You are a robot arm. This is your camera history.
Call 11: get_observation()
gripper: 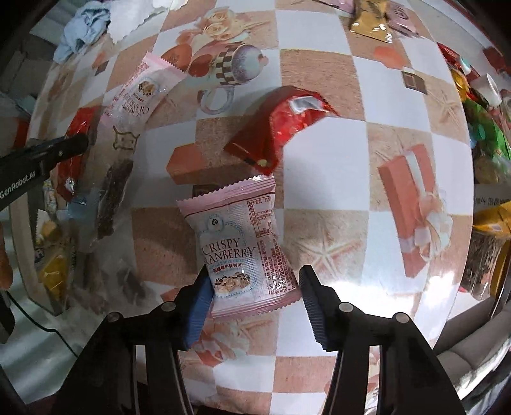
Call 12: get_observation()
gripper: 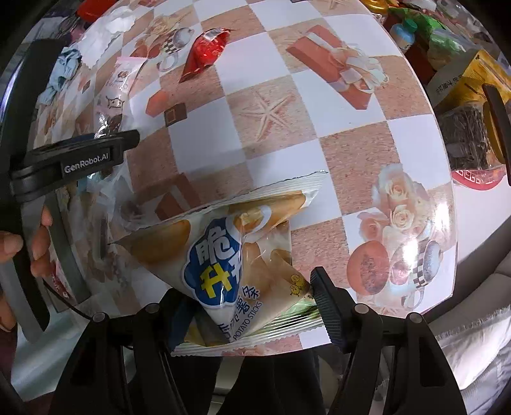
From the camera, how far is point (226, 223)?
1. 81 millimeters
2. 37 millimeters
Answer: 1
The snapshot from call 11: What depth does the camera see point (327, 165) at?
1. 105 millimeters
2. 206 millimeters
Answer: 1
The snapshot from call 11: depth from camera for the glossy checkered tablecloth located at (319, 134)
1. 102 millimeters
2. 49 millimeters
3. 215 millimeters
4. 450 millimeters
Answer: 1
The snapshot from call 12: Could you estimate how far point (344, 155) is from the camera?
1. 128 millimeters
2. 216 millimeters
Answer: 1
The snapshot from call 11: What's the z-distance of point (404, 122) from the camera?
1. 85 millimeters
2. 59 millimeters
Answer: 1
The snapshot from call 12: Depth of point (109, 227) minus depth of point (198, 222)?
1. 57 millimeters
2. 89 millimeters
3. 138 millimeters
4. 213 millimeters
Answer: 2
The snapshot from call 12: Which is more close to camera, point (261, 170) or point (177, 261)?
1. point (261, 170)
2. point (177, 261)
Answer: 2
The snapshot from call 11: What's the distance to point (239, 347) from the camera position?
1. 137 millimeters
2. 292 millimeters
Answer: 1
